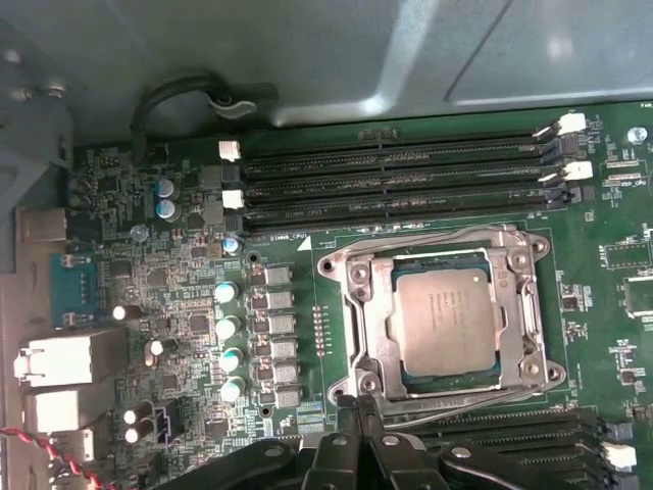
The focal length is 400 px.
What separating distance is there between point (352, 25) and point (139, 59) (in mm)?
68

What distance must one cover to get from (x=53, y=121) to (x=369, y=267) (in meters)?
0.13

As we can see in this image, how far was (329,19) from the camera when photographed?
118 mm

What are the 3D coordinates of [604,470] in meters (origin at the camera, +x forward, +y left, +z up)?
(0.159, -0.111, -0.088)

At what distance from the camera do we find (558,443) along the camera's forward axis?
6.62 inches

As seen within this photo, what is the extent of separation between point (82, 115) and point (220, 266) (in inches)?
3.13

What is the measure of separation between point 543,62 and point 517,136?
0.122 feet

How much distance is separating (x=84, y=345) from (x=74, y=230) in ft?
0.15

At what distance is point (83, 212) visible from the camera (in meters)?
0.17

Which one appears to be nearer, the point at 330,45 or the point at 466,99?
the point at 330,45

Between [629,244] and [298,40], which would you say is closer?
[298,40]

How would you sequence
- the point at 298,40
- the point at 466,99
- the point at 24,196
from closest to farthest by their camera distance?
the point at 298,40
the point at 24,196
the point at 466,99

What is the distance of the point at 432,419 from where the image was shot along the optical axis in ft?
0.56

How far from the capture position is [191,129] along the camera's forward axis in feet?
0.58

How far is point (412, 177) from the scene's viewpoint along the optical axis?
7.03 inches

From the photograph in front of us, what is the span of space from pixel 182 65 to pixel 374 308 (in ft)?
0.38

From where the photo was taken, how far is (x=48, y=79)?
12.5 centimetres

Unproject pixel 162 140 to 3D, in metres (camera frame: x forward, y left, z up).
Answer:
(0.182, 0.074, 0.050)

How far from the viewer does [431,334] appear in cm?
16.8

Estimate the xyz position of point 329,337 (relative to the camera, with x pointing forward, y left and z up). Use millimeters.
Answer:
(175, -1, -38)

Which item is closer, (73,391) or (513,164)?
(73,391)

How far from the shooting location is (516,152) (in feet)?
0.58

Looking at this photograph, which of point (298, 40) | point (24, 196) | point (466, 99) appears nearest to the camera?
point (298, 40)
